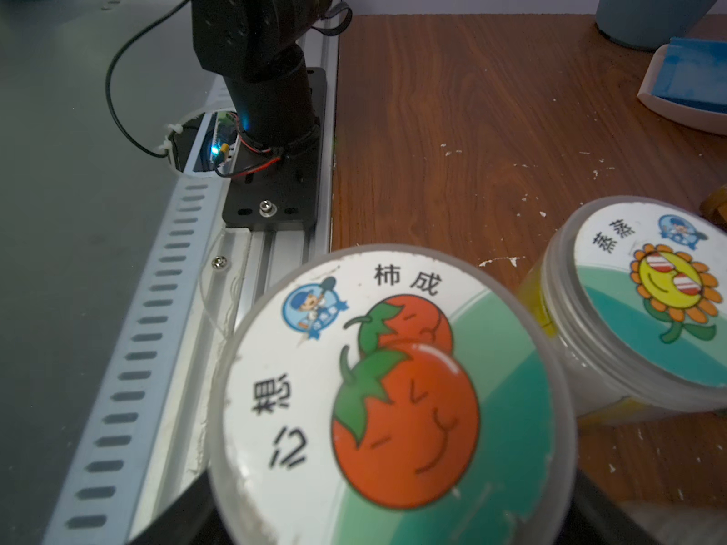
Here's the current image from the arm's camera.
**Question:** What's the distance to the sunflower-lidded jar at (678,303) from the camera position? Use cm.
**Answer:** 11.6 cm

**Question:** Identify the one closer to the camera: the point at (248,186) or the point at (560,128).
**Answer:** the point at (248,186)

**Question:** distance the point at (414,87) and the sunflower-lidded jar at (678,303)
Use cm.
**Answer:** 32.1 cm

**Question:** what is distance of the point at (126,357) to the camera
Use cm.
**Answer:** 19.7 cm

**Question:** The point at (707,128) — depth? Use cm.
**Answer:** 29.4 cm

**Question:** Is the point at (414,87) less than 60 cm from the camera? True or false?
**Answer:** true

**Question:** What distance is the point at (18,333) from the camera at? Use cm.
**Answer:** 20.4 cm

